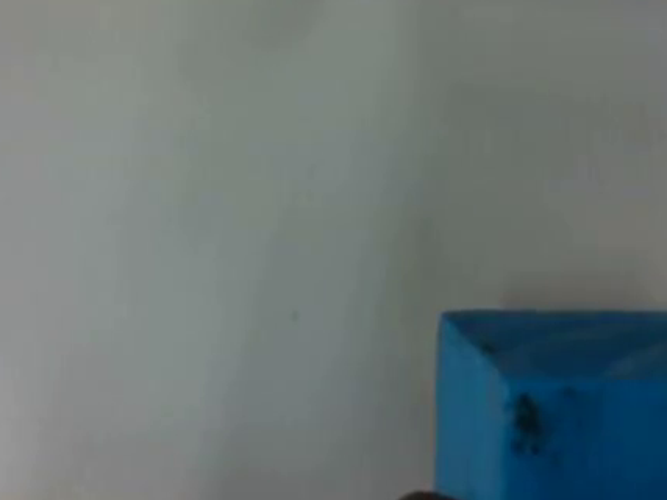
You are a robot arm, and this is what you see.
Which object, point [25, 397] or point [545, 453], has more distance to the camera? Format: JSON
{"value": "point [25, 397]"}
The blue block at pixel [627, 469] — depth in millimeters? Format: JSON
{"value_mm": 92}
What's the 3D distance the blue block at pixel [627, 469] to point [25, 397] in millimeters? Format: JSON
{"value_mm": 104}
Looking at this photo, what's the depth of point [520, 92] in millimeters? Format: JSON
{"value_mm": 160}
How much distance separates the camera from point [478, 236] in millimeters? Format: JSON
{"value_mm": 158}
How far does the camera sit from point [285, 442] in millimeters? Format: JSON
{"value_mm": 155}
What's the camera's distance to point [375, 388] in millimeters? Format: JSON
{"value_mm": 156}
